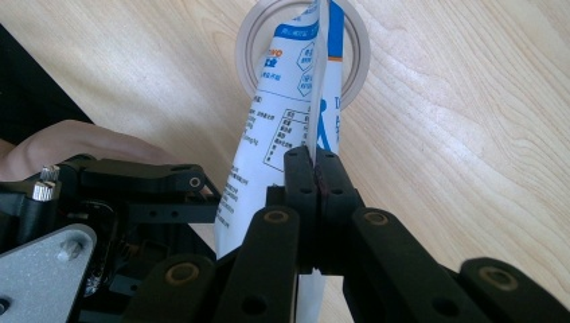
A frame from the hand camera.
* **the spot at [448, 98] to the pouch seen at [296, 115] dist:** 7 inches.
* **the spot at [555, 42] to the spot at [300, 185] dist:** 12 inches.
* **the spot at [81, 182] to the spot at [319, 220] dist:** 4 inches.
* **the spot at [520, 88] to the spot at [342, 269] dist:** 11 inches.
* **farther from camera (the spot at [342, 269] vs the pouch seen at [296, 115]):** The pouch seen at [296, 115].
* **the spot at [300, 185] camera depth:** 3 inches.
* **closer to camera (the spot at [448, 98] vs the spot at [319, 220]):** The spot at [319, 220].
